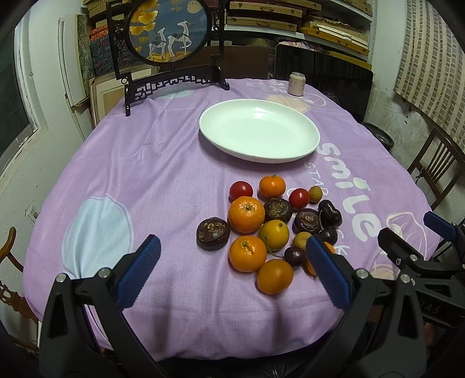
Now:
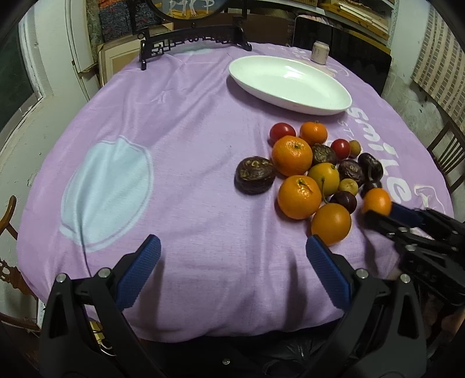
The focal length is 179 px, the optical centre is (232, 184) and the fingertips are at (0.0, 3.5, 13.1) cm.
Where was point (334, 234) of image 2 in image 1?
[272, 287]
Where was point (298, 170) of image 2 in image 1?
[249, 229]
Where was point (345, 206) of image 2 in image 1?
[288, 261]
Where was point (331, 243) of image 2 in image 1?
[274, 292]
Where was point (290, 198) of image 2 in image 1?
[236, 257]
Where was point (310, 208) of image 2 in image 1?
[254, 265]
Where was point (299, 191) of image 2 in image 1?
[242, 252]
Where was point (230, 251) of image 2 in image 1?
[190, 297]
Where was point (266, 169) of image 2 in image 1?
[219, 230]
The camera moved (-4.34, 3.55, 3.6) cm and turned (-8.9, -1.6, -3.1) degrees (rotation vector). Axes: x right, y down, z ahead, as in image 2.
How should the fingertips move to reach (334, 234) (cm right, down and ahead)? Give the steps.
Match in image 1: (272, 287)
Lens distortion: too large to triangulate
Depth ≈ 12.4 cm
Right of the camera ≈ 8.3 cm
Down from the camera ≈ 4.0 cm
From the fingertips = (right, down, depth) - fingertips = (8.3, 4.0, 12.4) - (0.0, 3.5, 13.1) = (8.3, 0.5, -0.7) cm
Between the fingers? no
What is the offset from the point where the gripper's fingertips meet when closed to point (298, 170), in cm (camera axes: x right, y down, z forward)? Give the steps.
Match in image 1: (249, 229)
Lens distortion: small
With the camera's turn undone = (249, 229) rotated by (8.9, 1.6, 3.1) degrees = (252, 201)
Disparity in x = 252 - 298 = -46 px
Pixels from centre = 252 - 232 = 20 px
Depth = (focal length × move right - pixels from centre × move ahead) / disparity = (179 × (-4.34) - 20 × 3.6) / (-46) = (-776.86 - 72) / (-46) = -848.86 / (-46) = 18.5 cm
Right of the camera ≈ 7.1 cm
Down from the camera ≈ -1.5 cm
From the fingertips = (right, down, depth) - fingertips = (7.1, -1.5, 18.5) - (0.0, 3.5, 13.1) = (7.1, -5.0, 5.4) cm
Between the fingers? no
